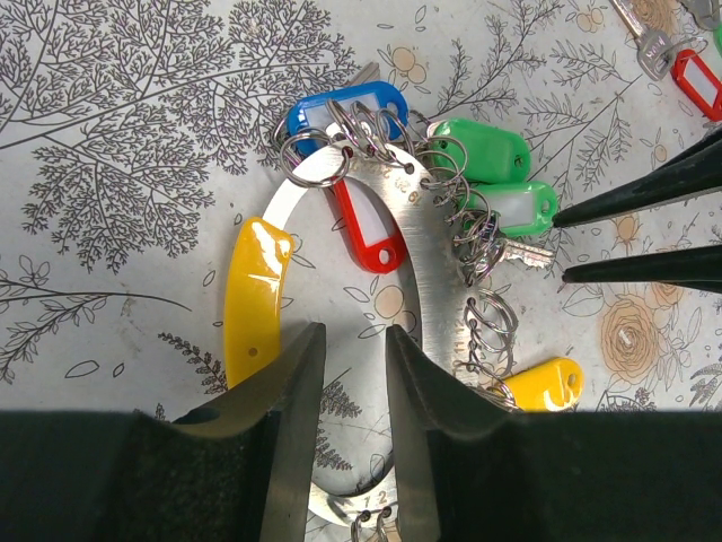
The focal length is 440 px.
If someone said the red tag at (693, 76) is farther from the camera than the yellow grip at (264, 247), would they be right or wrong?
Right
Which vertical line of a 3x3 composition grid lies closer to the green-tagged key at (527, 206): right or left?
Right
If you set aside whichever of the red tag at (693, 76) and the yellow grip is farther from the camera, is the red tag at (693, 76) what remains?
No
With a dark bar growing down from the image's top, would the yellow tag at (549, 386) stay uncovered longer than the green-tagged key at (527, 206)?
Yes
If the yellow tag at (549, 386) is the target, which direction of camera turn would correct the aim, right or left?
Right
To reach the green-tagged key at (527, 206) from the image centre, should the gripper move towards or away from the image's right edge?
Towards
